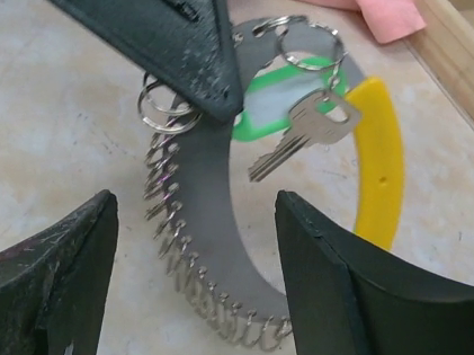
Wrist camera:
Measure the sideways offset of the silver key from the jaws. Right by 1.6 in
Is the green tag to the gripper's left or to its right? Right
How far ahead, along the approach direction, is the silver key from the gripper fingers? ~1.1 in
